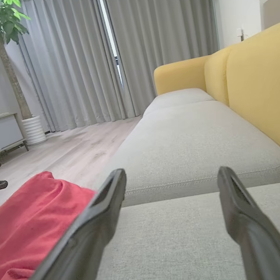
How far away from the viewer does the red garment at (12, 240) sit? About 0.28 m.
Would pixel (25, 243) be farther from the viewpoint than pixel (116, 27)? No.
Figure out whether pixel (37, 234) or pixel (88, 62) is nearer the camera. Pixel (37, 234).
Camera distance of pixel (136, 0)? About 3.29 m.
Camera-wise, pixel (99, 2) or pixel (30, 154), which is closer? Pixel (30, 154).
